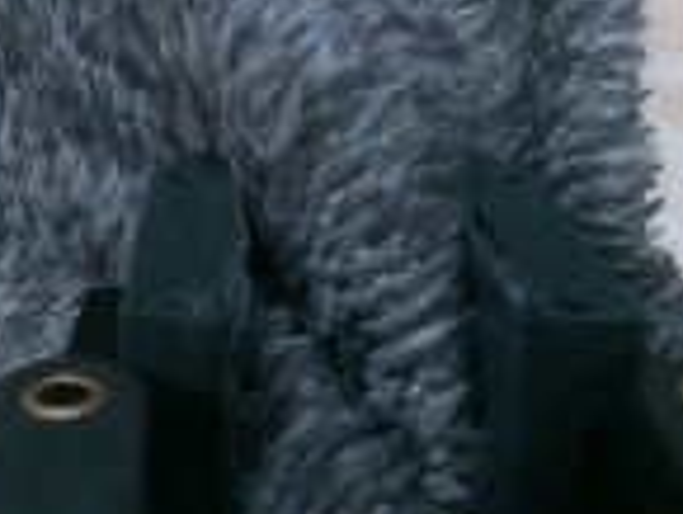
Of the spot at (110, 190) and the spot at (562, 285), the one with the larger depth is the spot at (110, 190).
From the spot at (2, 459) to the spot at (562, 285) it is 4 centimeters.
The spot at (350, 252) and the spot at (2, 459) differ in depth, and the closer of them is the spot at (2, 459).
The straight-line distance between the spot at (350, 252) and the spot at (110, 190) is 4 centimeters.
